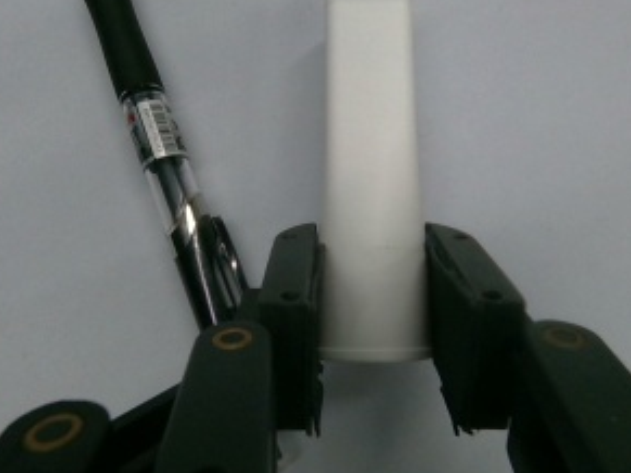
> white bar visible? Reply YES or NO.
YES
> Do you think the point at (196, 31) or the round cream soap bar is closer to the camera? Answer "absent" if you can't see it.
absent
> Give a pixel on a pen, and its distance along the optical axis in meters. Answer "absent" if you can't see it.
(157, 139), 0.115m
